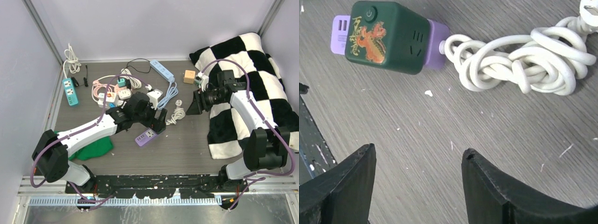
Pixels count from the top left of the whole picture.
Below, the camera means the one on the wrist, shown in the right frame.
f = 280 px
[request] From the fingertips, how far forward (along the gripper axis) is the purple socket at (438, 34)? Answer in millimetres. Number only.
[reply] 169
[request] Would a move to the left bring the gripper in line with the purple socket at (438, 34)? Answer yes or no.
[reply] No.
